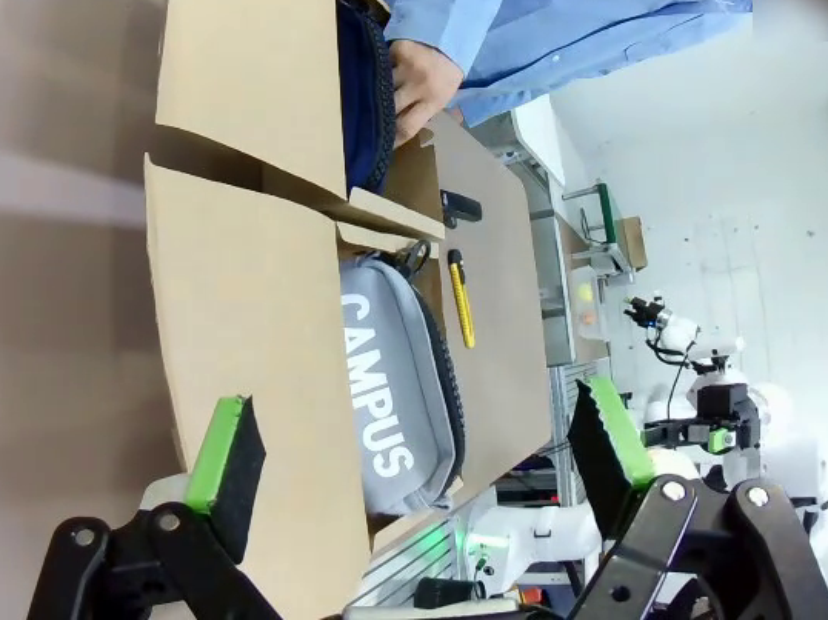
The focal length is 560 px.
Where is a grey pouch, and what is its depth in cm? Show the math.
Position in the image: (400, 370)
Edge pixels: (388, 258), (420, 509)
Size in the image = √((420 − 388)² + (509 − 258)²) = 253 px
Real size ≈ 18.9 cm
Distance = focal length × real size ÷ size in the image = 560 × 18.9 ÷ 253 = 41.8 cm
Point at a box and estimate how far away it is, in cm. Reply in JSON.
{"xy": [251, 39], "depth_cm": 31.6}
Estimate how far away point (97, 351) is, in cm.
29.8
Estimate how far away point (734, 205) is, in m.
2.847
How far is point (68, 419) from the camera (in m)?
0.271
